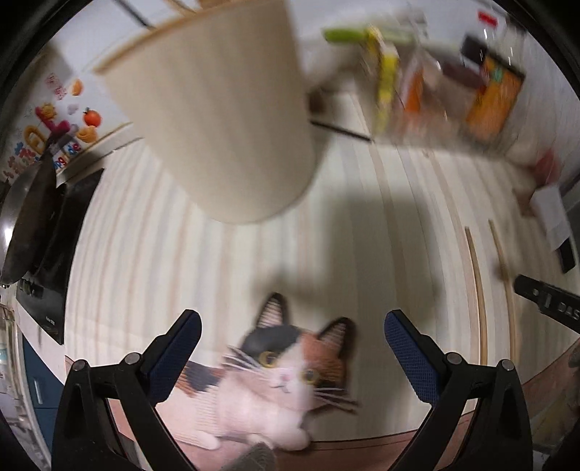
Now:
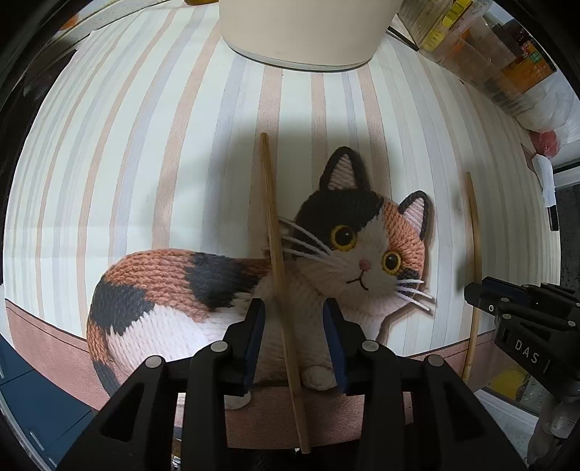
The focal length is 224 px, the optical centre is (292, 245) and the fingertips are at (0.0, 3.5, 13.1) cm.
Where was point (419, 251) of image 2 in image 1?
[336, 367]
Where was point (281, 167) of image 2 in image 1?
[230, 312]
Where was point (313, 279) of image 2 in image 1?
[250, 384]
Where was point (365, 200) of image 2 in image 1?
[286, 332]
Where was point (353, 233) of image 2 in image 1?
[276, 356]
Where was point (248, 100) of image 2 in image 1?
[212, 260]
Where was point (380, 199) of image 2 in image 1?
[297, 331]
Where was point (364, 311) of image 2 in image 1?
[288, 407]
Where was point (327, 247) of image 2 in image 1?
[258, 365]
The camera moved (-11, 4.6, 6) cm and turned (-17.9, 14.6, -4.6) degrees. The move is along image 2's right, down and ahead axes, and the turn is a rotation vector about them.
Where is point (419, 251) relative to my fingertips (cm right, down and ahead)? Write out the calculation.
Same point in image 1: (336, 367)
Lens distortion: large, but it mostly cancels out here
With the camera's turn undone = (336, 367) rotated by (17.9, -14.6, 4.6) degrees = (270, 287)
Shift in x = 270 - 419 = -149 px
Pixels from centre = 270 - 292 = -22 px
Depth = (focal length * move right - pixels from centre * move ahead) / shift = (224 * (-11) - (-22) * 6) / (-149) = (-2464 - (-132)) / (-149) = -2332 / (-149) = 15.7 cm
Right of the camera: about 10.1 cm
Down from the camera: about 0.5 cm
Offset = (right, down, depth) - fingertips = (10.1, 0.5, 15.7) - (0.0, 3.5, 13.1) = (10.1, -3.0, 2.6) cm
Would closing now pinch that exact spot? no
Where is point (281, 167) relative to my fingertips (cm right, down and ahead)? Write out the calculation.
Same point in image 1: (230, 312)
Lens distortion: small
With the camera's turn undone = (230, 312) rotated by (17.9, -14.6, 4.6) degrees = (163, 235)
Shift in x = 163 - 281 = -118 px
Pixels from centre = 163 - 292 = -129 px
Depth = (focal length * move right - pixels from centre * move ahead) / shift = (224 * (-11) - (-129) * 6) / (-118) = (-2464 - (-774)) / (-118) = -1690 / (-118) = 14.3 cm
Right of the camera: about -0.7 cm
Down from the camera: about -5.2 cm
Offset = (right, down, depth) - fingertips = (-0.7, -5.2, 14.3) - (0.0, 3.5, 13.1) = (-0.7, -8.7, 1.2) cm
Would closing now pinch that exact spot? no
